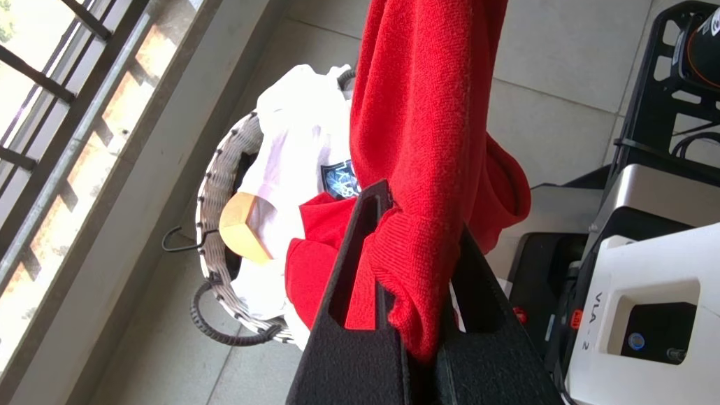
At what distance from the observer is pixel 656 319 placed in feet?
1.587

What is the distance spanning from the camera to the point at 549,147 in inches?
39.78

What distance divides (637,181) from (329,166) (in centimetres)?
40.3

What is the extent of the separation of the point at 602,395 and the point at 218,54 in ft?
3.094

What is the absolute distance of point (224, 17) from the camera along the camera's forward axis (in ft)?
3.199

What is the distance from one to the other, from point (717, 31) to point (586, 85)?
586mm

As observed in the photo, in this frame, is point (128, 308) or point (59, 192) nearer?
point (59, 192)

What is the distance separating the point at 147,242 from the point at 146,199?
10.3cm

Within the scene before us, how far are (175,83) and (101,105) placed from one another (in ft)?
0.453

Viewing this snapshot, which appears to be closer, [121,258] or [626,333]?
[626,333]

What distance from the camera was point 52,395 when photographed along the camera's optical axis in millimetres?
862

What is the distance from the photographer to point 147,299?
1018 millimetres

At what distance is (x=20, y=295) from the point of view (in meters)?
0.758

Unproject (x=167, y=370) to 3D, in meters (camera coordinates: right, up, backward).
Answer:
(-0.419, -0.365, -0.974)

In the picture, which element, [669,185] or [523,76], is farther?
[523,76]

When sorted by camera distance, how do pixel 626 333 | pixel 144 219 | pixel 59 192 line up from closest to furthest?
pixel 626 333, pixel 59 192, pixel 144 219

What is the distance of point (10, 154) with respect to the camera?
0.716m

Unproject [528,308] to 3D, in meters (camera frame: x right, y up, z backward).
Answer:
(0.261, -0.164, -0.693)

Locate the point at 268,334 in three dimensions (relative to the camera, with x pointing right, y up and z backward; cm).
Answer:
(-13.1, -19.0, -64.8)

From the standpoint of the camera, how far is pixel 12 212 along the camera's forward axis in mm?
745

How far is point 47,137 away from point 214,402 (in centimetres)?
60.5

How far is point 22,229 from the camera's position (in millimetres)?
773

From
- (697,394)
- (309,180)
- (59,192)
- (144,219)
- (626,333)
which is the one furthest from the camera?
(144,219)
